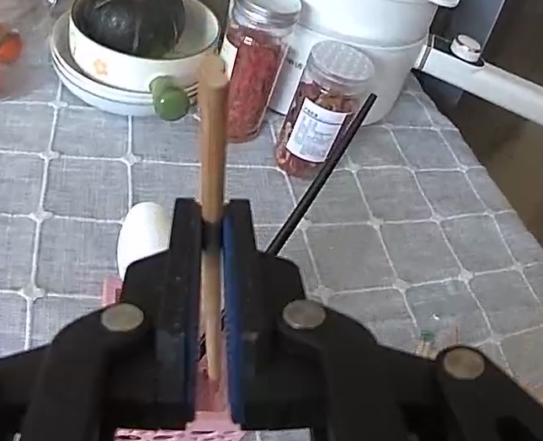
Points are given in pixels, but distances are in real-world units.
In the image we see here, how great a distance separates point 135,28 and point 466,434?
1.452 feet

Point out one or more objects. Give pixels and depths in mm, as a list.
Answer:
- round wooden chopstick [210, 137]: 114 mm

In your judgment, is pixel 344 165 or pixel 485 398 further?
pixel 344 165

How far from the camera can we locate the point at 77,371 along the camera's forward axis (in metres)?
0.07

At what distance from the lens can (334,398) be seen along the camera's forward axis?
7.1cm

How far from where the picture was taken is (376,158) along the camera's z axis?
53.3 cm

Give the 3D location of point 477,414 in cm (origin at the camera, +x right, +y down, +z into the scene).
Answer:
(3.0, 2.9, 6.7)

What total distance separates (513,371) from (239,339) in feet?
1.26

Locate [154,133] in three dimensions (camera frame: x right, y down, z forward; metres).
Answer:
(-0.109, -0.080, 0.468)

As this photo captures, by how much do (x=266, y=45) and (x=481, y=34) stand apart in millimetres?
367

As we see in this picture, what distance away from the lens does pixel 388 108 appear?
22.09 inches

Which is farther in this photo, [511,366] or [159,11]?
[159,11]

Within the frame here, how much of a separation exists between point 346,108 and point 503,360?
0.26 metres

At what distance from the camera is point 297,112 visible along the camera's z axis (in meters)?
0.45

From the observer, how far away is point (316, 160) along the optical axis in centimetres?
46.8

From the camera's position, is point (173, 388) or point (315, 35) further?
point (315, 35)

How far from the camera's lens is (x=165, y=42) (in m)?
0.45

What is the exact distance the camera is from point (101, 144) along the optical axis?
43.9cm
